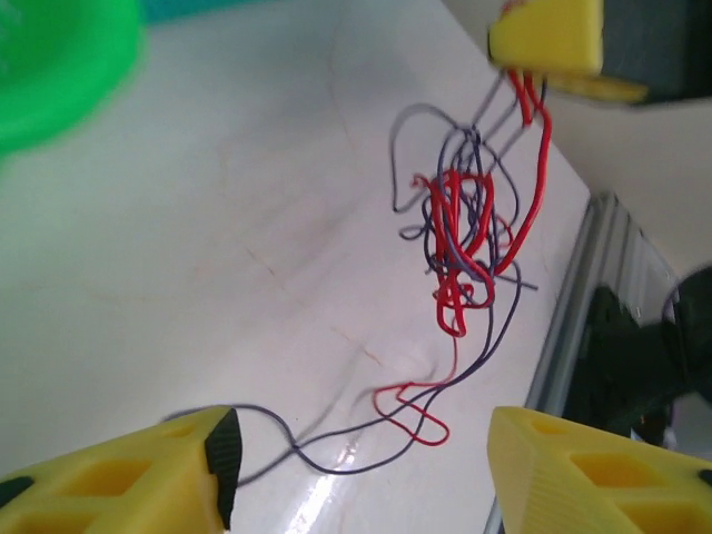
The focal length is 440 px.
**Tell me the end-effector-frame translation to the green basket @ (x=68, y=50). Report lengths in m. Format: JSON Positive means right and up and forward.**
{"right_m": -0.081, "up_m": 0.074, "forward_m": 0.062}

